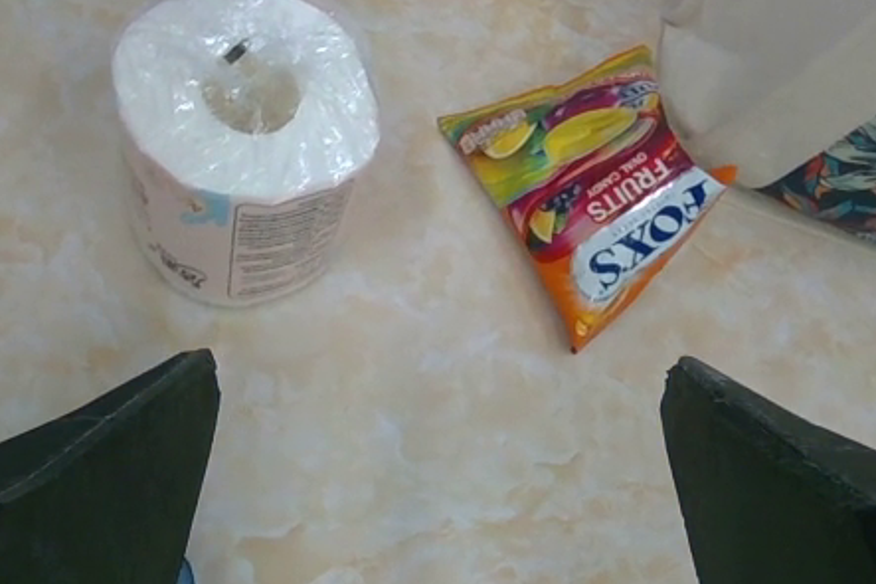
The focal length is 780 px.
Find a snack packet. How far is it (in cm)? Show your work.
Pixel: (584, 167)
Edges: (515, 231), (673, 136)
Size in the image = √((673 − 515)² + (231 − 136)²) = 184 px
Actual size ≈ 9.6 cm
Distance = focal length × actual size / size in the image = 780 × 9.6 / 184 = 40.7 cm
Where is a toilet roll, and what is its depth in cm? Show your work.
Pixel: (246, 101)
Edges: (126, 159), (377, 126)
Size in the image = √((377 − 126)² + (159 − 126)²) = 253 px
Actual size ≈ 9.9 cm
Distance = focal length × actual size / size in the image = 780 × 9.9 / 253 = 30.5 cm
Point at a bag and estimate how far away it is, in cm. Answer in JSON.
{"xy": [857, 58], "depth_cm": 37.8}
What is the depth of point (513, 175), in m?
0.431
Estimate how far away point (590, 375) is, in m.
0.426
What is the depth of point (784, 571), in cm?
9.6
